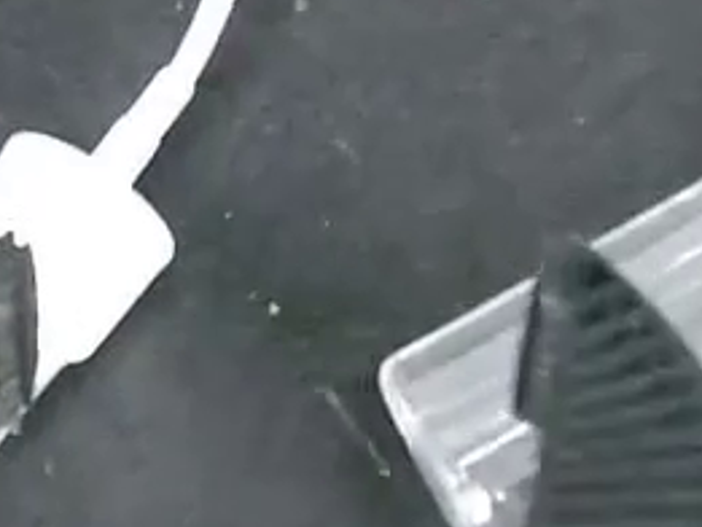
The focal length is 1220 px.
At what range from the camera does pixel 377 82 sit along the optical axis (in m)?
0.16

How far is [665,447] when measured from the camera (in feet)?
0.35

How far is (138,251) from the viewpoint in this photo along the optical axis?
155 millimetres

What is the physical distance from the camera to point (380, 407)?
170 mm

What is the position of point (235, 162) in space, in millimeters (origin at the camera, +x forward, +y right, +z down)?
(155, -14, -13)

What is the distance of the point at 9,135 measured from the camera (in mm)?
148

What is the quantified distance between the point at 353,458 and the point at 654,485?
0.244ft

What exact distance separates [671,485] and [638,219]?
2.81 inches

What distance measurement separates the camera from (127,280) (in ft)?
0.51

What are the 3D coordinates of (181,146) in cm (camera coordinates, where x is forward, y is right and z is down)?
(15.3, -2.1, -1.5)

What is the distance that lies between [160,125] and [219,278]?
0.02m

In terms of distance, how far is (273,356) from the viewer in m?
0.17

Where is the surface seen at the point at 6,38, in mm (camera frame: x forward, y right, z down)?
(144, -42, -27)

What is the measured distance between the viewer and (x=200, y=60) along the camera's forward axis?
15.0 cm

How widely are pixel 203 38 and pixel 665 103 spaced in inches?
2.35

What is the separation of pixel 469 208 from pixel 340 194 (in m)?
0.02

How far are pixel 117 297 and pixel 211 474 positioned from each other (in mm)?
29

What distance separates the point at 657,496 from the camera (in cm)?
10.1
